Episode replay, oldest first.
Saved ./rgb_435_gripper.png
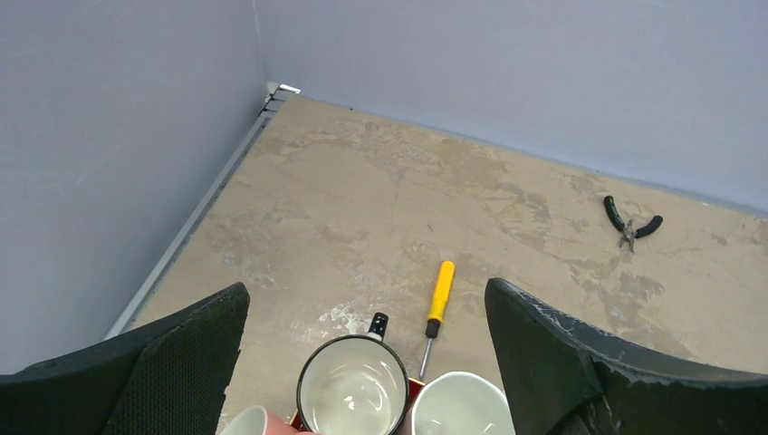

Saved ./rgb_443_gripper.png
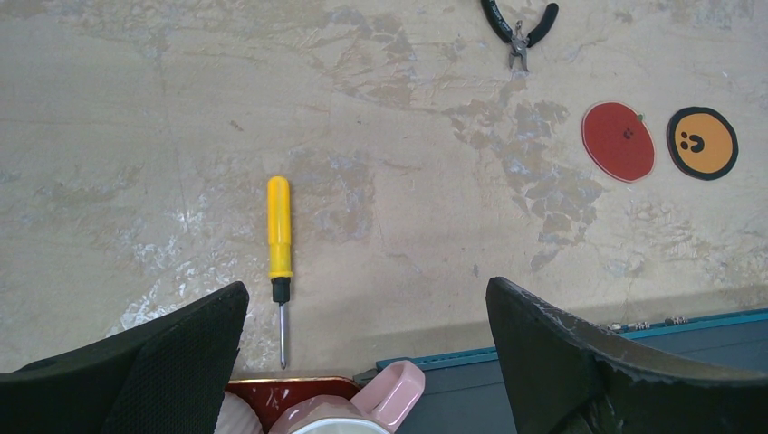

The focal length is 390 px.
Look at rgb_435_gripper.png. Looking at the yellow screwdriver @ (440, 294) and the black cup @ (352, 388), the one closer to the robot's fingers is the black cup.
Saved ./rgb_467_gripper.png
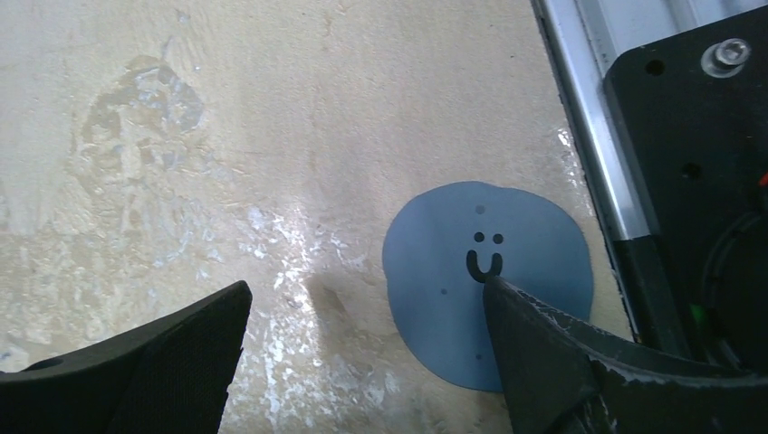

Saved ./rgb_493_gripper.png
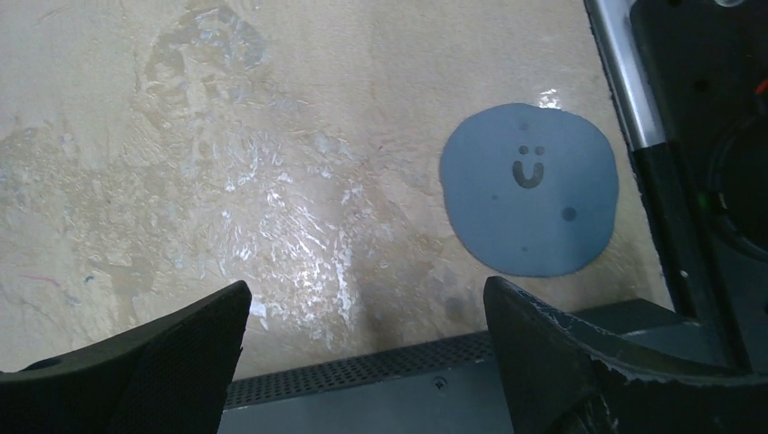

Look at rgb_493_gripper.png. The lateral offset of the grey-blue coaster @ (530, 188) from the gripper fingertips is 0.08 meters to the right.
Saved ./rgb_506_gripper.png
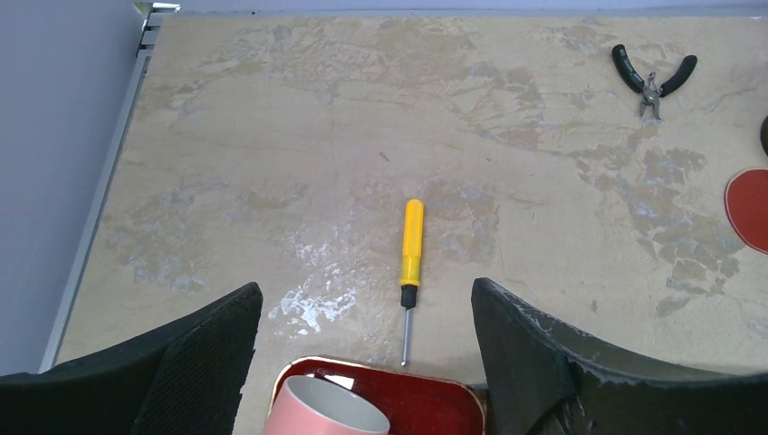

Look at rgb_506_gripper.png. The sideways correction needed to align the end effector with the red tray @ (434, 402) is 0.04 meters to the right.
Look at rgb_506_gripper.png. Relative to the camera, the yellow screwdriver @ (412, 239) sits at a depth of 0.35 meters.
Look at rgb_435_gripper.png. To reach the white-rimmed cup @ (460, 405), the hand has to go right.
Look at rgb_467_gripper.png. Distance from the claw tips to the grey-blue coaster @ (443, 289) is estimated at 0.03 meters.
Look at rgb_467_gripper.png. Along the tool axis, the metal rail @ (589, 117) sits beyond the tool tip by 0.05 meters.
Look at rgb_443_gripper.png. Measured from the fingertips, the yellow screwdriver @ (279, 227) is 0.17 meters away.
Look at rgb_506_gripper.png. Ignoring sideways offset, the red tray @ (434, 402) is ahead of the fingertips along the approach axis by 0.02 meters.
